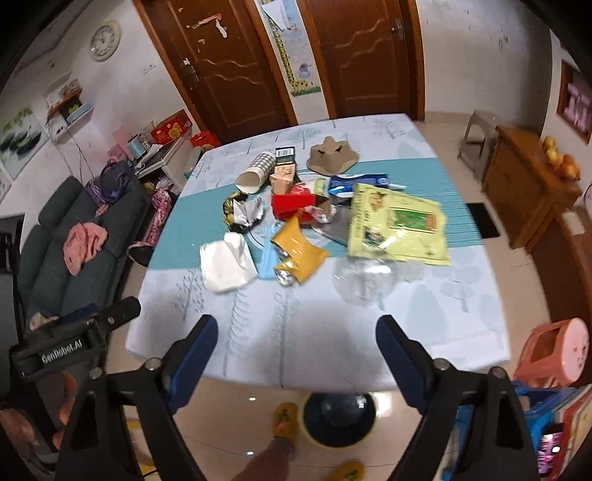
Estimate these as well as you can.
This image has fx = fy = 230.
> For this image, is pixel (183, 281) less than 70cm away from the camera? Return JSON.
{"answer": true}
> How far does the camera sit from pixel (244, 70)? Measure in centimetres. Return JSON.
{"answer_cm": 149}
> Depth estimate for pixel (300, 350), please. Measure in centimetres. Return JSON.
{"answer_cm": 27}
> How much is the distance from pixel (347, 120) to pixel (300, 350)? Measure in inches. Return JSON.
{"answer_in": 24}
